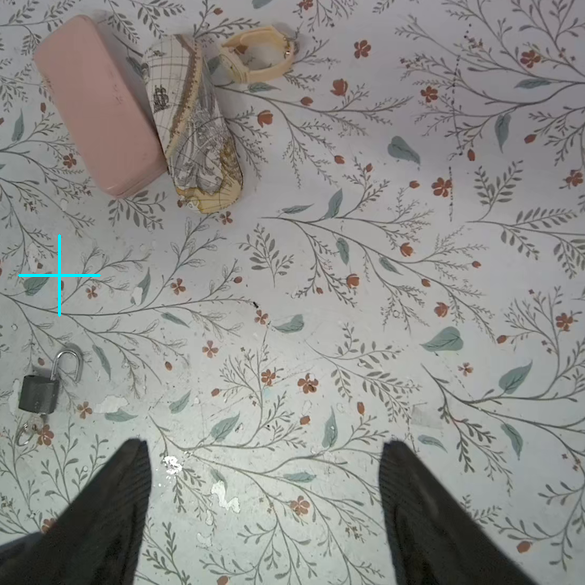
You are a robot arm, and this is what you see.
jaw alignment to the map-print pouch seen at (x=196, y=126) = 57mm to the left / 45mm up
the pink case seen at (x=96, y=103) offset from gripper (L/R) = 153mm to the left
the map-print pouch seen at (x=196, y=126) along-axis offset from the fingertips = 263mm
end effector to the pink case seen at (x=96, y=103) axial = 294mm
